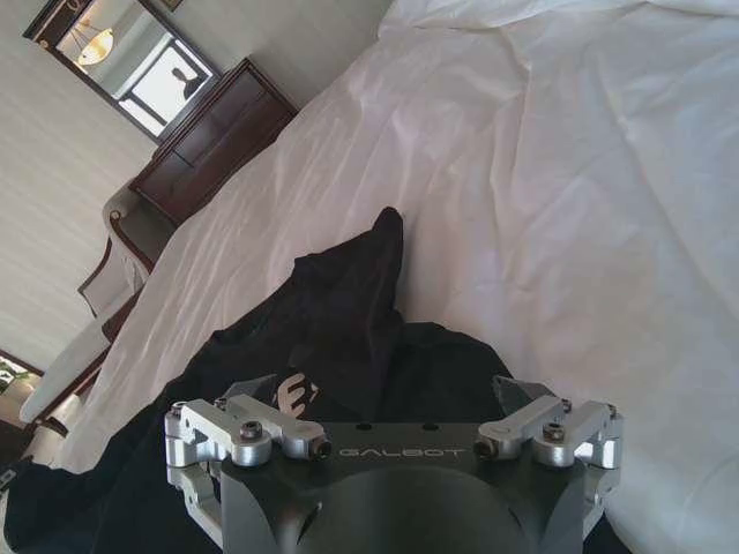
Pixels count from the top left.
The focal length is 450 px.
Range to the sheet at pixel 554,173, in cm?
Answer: 37.2 cm
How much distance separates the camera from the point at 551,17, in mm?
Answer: 584 mm
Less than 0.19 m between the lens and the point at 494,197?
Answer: nope
